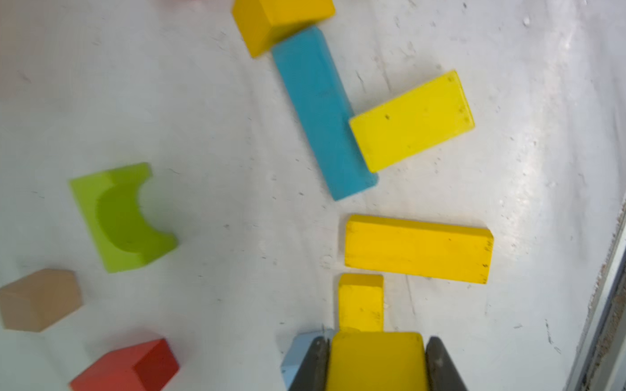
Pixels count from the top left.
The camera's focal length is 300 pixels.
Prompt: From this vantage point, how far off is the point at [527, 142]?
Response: About 0.154 m.

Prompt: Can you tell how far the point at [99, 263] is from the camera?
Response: About 0.264 m.

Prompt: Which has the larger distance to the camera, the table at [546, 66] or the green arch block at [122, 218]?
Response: The green arch block.

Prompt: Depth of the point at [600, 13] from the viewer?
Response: About 0.127 m.

